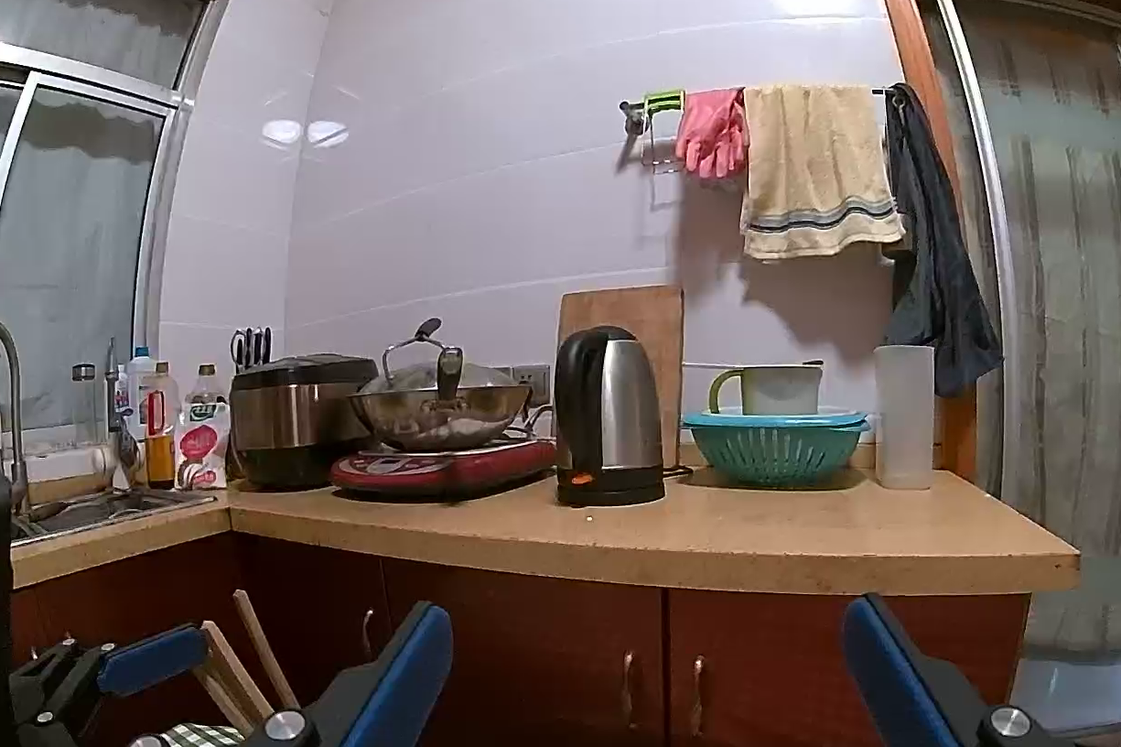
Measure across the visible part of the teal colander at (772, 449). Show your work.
Actual size ≈ 23.4 cm
Endpoints: (699, 449), (854, 449)
Size in pixels = 854 - 699 = 155 px
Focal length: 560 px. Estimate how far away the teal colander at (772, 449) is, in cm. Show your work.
Distance from the camera = focal length * actual size / size in pixels = 560 * 23.4 / 155 = 84.5 cm
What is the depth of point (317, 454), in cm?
88.5
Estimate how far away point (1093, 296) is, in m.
1.040
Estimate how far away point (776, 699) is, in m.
0.527
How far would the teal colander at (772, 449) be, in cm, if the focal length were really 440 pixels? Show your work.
Distance from the camera = focal length * actual size / size in pixels = 440 * 23.4 / 155 = 66.4 cm
